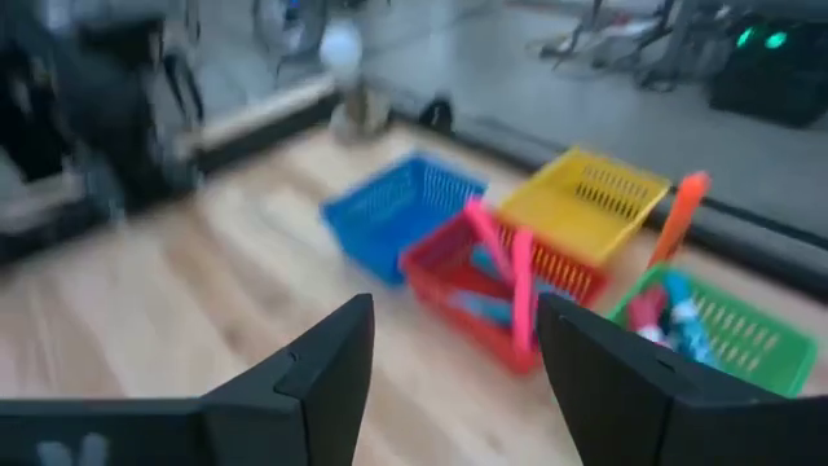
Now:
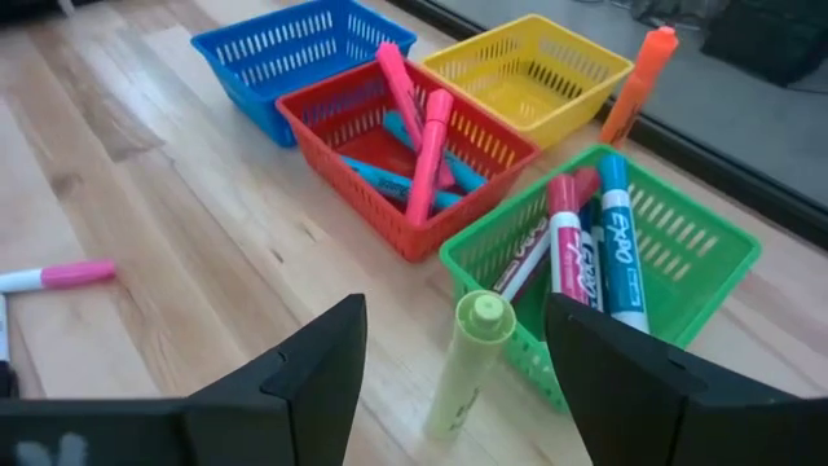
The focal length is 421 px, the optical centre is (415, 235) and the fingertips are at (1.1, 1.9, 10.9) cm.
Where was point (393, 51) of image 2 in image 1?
[478, 206]
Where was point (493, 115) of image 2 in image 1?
[569, 251]
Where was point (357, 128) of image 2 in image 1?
[452, 266]
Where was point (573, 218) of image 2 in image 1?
[655, 334]
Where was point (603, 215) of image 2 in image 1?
[677, 326]
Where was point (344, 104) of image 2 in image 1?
[444, 249]
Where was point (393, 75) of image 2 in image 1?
[482, 226]
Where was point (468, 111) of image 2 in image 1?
[547, 248]
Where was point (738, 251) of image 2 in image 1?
[799, 346]
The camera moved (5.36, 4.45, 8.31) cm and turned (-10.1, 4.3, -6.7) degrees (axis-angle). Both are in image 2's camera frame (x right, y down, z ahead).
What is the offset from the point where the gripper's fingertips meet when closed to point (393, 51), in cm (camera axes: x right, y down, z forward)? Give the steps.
Same point in image 1: (478, 206)
Lens distortion: small
Without the rotation = (478, 206) rotated by (10.1, -4.3, 6.7) degrees = (455, 136)
Disparity in y = 136 - 51 = 85 px
Pixels from centre = 136 - 235 = -99 px
Depth = (focal length × move down - pixels from centre × move ahead) / disparity = (421 × 4.45 - (-99) × 8.31) / 85 = (1873.45 - (-822.69)) / 85 = 2696.14 / 85 = 31.7 cm
Right of the camera = (x - centre x) × depth / focal length = (393 - 415) × 31.7 / 421 = -1.7 cm
Down from the camera = (y - centre y) × depth / focal length = (51 - 235) × 31.7 / 421 = -13.9 cm
Offset = (right, down, depth) - fingertips = (-1.7, -13.9, 31.7) - (1.1, 1.9, 10.9) = (-2.8, -15.8, 20.8) cm
Would closing now pinch that exact spot? no
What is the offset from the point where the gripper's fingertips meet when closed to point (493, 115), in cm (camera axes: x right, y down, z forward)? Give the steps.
Same point in image 1: (569, 251)
Lens distortion: small
Without the rotation = (569, 251) rotated by (10.1, -4.3, 6.7) degrees = (536, 193)
Disparity in y = 193 - 115 = 78 px
Pixels from centre = 193 - 235 = -42 px
Depth = (focal length × move down - pixels from centre × move ahead) / disparity = (421 × 4.45 - (-42) × 8.31) / 78 = (1873.45 - (-349.02)) / 78 = 2222.47 / 78 = 28.5 cm
Right of the camera = (x - centre x) × depth / focal length = (493 - 415) × 28.5 / 421 = 5.3 cm
Down from the camera = (y - centre y) × depth / focal length = (115 - 235) × 28.5 / 421 = -8.1 cm
Offset = (right, down, depth) - fingertips = (5.3, -8.1, 28.5) - (1.1, 1.9, 10.9) = (4.2, -10.0, 17.6) cm
Would closing now pinch that exact spot? no
